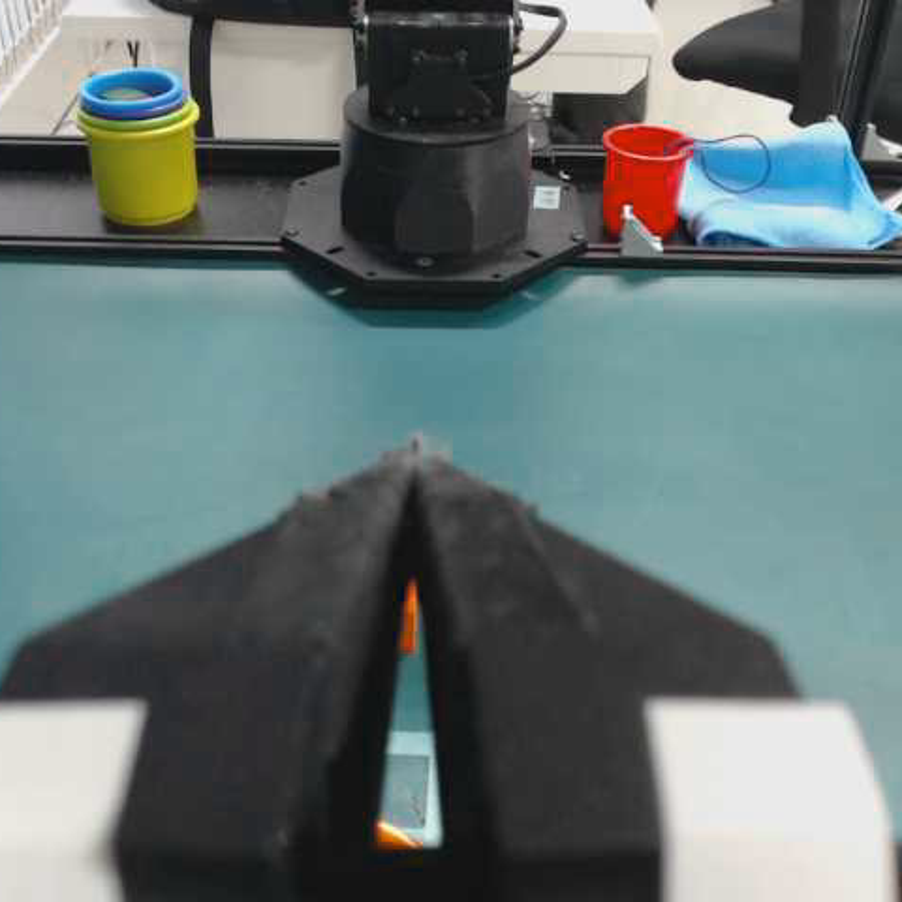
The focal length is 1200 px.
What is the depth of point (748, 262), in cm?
77.5
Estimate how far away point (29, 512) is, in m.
0.555
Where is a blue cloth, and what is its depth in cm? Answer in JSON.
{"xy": [790, 186], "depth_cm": 84.1}
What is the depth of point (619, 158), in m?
0.782
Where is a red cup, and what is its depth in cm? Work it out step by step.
Location: (647, 173)
Edges: (604, 182), (681, 182)
Size in pixels = 681 - 604 = 77 px
Real size ≈ 5.0 cm
Depth = focal length · real size / size in pixels = 1200 · 5.0 / 77 = 77.9 cm
